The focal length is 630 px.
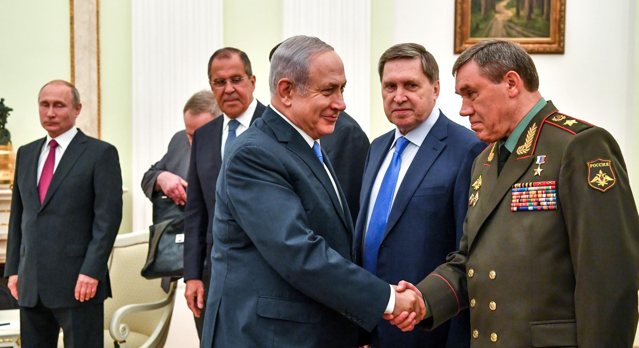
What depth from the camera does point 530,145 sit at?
1.84 meters

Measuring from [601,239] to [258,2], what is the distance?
4500 millimetres

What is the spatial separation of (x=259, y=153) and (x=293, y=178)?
0.40 ft

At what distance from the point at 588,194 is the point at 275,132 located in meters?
0.89

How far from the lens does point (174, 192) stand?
3.77 metres

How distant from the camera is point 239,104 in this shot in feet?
10.0

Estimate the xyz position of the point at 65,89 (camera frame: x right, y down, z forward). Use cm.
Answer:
(-143, -48, 355)

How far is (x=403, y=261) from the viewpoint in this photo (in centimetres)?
223

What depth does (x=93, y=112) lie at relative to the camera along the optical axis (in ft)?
17.7

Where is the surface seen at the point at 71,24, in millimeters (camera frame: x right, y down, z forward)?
(-2122, -1282, 5410)

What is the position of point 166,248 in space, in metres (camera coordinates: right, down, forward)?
(-0.82, 0.40, 3.38)

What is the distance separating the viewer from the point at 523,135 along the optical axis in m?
1.89

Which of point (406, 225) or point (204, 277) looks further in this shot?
point (204, 277)

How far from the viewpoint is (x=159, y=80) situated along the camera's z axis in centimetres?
539

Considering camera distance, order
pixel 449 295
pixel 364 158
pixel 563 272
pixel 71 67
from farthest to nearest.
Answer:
pixel 71 67, pixel 364 158, pixel 449 295, pixel 563 272

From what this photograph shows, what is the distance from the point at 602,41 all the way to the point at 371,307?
4.79 meters

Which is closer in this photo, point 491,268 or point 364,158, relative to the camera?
point 491,268

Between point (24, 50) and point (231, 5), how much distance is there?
1.82 meters

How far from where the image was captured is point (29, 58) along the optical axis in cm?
546

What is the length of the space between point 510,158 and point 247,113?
5.05 feet

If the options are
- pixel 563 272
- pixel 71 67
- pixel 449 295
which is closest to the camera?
pixel 563 272

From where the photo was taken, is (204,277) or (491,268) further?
(204,277)

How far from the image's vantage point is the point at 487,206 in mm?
1895
